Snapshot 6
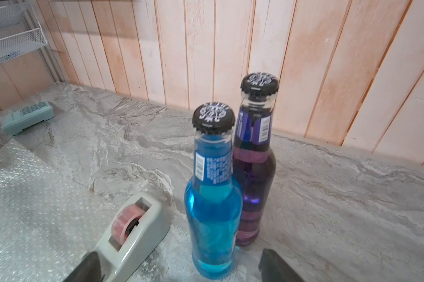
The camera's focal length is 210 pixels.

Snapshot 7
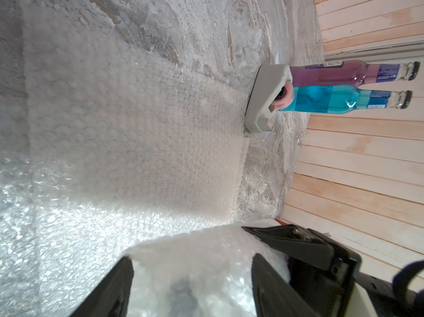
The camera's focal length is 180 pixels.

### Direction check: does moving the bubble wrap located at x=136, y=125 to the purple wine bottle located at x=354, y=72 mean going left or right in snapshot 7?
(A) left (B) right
(B) right

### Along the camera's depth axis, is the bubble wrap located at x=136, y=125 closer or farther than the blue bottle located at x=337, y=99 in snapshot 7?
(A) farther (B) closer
(B) closer

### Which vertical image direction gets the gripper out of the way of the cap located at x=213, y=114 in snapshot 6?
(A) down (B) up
(A) down

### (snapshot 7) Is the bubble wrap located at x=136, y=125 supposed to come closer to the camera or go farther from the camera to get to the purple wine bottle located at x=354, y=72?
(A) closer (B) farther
(B) farther

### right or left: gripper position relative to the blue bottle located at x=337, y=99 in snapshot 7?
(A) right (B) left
(B) left

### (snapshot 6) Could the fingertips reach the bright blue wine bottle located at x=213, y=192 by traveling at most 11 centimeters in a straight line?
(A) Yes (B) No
(A) Yes

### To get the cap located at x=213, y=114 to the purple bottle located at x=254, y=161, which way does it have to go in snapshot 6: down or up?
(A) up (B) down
(B) down

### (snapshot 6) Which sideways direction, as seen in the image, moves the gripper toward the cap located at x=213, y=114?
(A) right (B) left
(A) right

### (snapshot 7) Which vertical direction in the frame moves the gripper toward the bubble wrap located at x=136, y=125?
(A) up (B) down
(A) up

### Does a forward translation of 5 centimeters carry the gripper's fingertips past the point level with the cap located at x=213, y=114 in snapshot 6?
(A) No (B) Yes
(A) No

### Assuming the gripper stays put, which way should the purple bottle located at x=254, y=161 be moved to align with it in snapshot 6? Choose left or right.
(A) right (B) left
(B) left

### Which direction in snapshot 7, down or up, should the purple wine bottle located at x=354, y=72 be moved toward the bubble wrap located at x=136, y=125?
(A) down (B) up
(A) down

